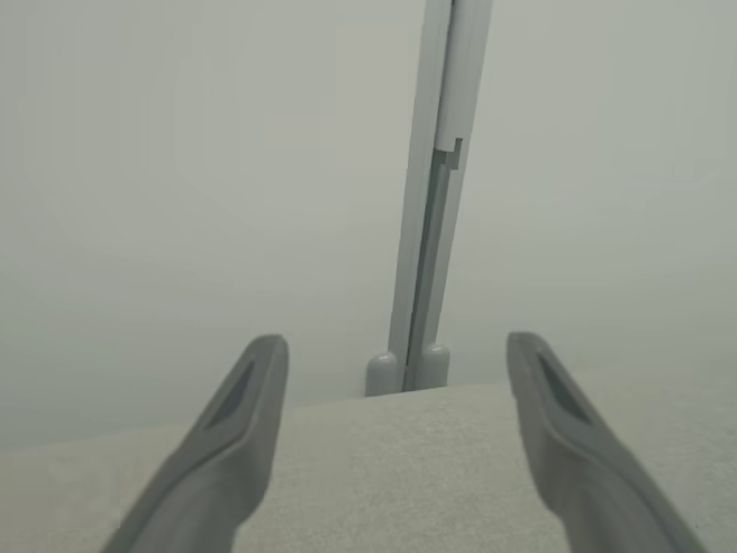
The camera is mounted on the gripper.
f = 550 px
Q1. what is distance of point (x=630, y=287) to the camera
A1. 790 mm

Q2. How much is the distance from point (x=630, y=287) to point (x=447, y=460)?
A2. 596 mm

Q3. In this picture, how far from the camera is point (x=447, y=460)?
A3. 310 mm

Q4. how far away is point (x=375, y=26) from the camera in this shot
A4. 544 mm

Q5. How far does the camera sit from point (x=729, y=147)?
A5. 746 mm

